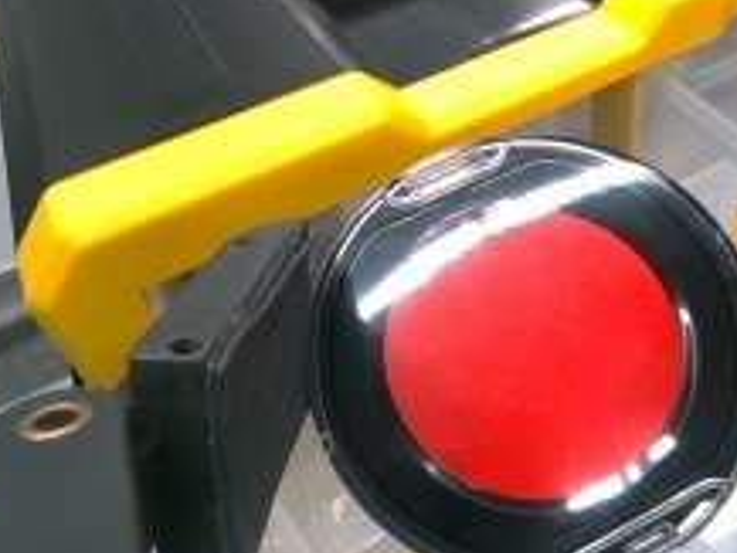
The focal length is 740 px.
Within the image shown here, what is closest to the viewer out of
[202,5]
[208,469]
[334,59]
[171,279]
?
[208,469]

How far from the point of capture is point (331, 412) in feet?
0.266

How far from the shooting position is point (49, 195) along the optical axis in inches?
5.26

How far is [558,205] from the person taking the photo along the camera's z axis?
85 millimetres

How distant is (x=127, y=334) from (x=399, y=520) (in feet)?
0.236

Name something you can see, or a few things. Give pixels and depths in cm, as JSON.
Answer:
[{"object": "round disc", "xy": [538, 361], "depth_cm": 8.1}]

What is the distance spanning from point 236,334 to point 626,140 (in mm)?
138

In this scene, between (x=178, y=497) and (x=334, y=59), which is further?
(x=334, y=59)

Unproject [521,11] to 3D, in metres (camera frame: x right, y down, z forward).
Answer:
(0.035, -0.061, 0.165)

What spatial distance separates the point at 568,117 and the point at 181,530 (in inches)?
4.86

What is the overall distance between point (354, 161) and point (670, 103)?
2.98 inches

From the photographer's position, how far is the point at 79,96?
6.15 inches

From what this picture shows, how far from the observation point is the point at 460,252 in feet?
0.280

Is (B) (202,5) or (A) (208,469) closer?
(A) (208,469)

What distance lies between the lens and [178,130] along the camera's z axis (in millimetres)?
140

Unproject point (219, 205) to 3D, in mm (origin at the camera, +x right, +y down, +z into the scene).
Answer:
(-26, -13, 133)

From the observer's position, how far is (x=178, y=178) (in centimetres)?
13.2

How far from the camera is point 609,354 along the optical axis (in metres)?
0.080
